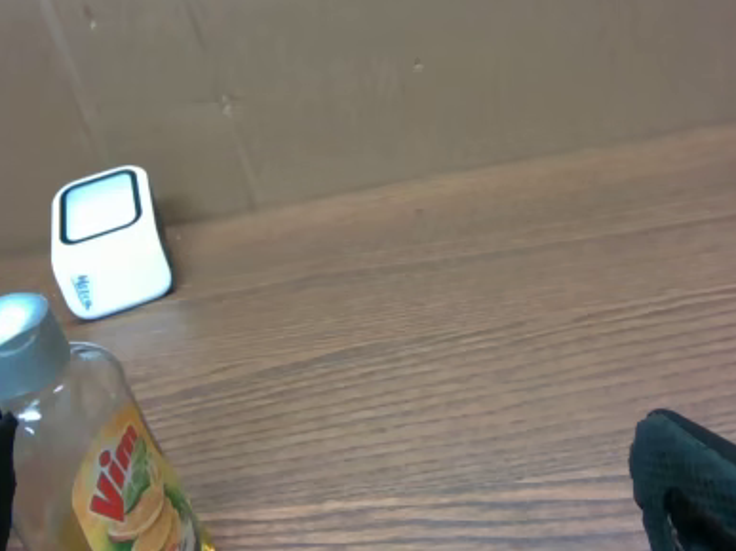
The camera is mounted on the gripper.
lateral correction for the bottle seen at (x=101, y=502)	left
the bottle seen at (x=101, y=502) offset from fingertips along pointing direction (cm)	8.5
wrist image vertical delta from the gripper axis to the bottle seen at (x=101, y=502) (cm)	down by 11.5
